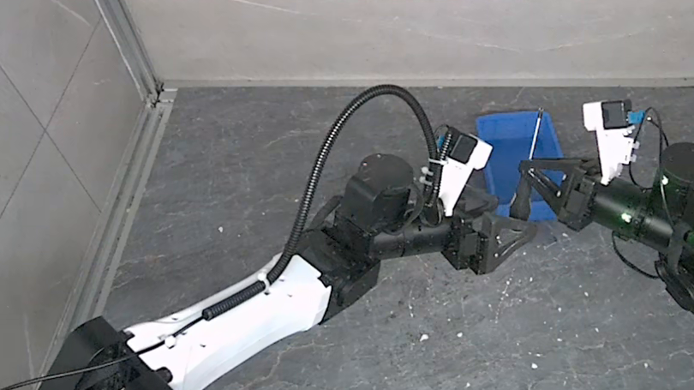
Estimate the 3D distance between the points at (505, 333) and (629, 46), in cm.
61.2
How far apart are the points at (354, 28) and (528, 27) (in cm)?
32.7
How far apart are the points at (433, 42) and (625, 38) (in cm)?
36.8
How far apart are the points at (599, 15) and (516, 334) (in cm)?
59.9
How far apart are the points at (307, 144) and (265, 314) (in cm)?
63.3
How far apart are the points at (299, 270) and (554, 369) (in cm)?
46.8
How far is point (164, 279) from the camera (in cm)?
97.1
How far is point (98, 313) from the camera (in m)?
0.953
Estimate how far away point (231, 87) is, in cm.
123.2
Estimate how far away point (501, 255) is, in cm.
68.8
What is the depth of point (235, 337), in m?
0.504
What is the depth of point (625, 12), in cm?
115.5
